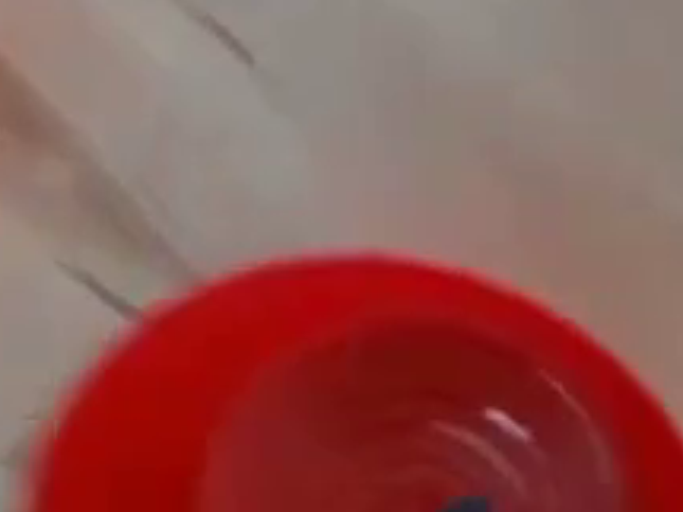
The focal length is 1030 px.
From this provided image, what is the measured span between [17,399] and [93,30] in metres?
0.076

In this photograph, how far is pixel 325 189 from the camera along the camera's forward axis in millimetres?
205

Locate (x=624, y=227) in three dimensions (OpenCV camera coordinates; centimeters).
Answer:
(5.3, -0.6, 18.9)

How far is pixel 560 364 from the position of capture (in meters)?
0.186

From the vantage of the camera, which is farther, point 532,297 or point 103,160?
point 103,160

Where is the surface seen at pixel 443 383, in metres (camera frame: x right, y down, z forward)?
(0.019, 0.024, 0.195)

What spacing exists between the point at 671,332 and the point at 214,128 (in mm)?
95

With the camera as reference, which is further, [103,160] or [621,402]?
[103,160]

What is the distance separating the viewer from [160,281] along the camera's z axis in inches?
8.53

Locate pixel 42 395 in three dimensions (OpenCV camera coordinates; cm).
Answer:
(-6.0, 2.9, 22.6)

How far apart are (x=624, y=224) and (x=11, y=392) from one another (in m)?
0.130

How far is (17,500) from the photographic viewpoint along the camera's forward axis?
230 mm

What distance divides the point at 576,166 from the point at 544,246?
1.6 cm

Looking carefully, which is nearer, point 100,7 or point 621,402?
point 621,402

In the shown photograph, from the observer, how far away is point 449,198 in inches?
7.81

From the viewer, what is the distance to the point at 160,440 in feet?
0.643

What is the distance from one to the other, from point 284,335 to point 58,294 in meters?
0.055

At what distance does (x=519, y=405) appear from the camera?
0.630 feet

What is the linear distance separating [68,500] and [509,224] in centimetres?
9.2

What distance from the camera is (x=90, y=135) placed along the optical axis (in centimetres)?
21.8

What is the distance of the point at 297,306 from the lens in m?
0.187
